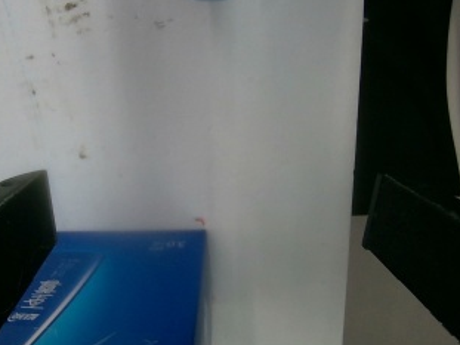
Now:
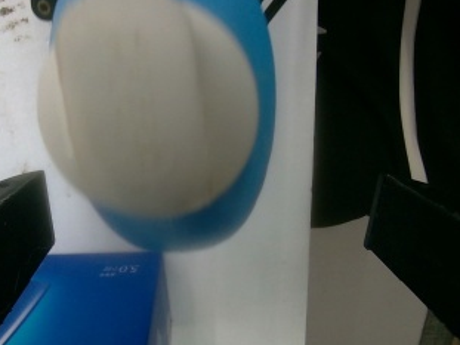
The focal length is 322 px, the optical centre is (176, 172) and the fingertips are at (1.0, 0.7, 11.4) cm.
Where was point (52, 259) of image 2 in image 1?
[103, 236]
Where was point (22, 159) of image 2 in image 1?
[79, 141]
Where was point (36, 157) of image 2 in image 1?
[91, 140]
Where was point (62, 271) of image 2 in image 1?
[113, 246]
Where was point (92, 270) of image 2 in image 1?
[141, 245]
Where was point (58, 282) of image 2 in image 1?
[110, 254]
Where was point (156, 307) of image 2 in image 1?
[201, 288]
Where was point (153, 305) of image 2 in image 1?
[199, 287]
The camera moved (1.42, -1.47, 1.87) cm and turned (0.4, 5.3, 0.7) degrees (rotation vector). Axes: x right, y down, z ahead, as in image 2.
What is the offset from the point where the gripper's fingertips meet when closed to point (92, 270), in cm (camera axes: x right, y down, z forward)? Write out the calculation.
Match in image 1: (141, 245)
Lens distortion: small
With the camera's turn undone = (141, 245) rotated by (-0.4, -5.3, -0.7) degrees = (111, 249)
Parallax in y = 249 - 270 = -21 px
Pixels from centre = 249 - 172 = 77 px
Depth = (focal length * move down - pixels from centre * move ahead) / parallax = (322 * (-1.47) - 77 * 1.87) / (-21) = (-473.34 - 143.99) / (-21) = -617.33 / (-21) = 29.4 cm
Right of the camera = (x - centre x) * depth / focal length = (92 - 176) * 29.4 / 322 = -7.7 cm
Down from the camera = (y - centre y) * depth / focal length = (270 - 172) * 29.4 / 322 = 8.9 cm
Offset = (right, down, depth) - fingertips = (-7.7, 8.9, 29.4) - (1.0, 0.7, 11.4) = (-8.7, 8.2, 18.0) cm
Would the fingertips close on that exact spot? no
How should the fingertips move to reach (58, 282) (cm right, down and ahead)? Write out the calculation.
Match in image 1: (110, 254)
Lens distortion: small
With the camera's turn undone = (110, 254) rotated by (-0.4, -5.3, -0.7) degrees = (79, 259)
Parallax in y = 259 - 282 = -23 px
Pixels from centre = 259 - 172 = 87 px
Depth = (focal length * move down - pixels from centre * move ahead) / parallax = (322 * (-1.47) - 87 * 1.87) / (-23) = (-473.34 - 162.69) / (-23) = -636.03 / (-23) = 27.7 cm
Right of the camera = (x - centre x) * depth / focal length = (58 - 176) * 27.7 / 322 = -10.2 cm
Down from the camera = (y - centre y) * depth / focal length = (282 - 172) * 27.7 / 322 = 9.5 cm
Offset = (right, down, depth) - fingertips = (-10.2, 9.5, 27.7) - (1.0, 0.7, 11.4) = (-11.2, 8.8, 16.3) cm
Would the fingertips close on that exact spot? no
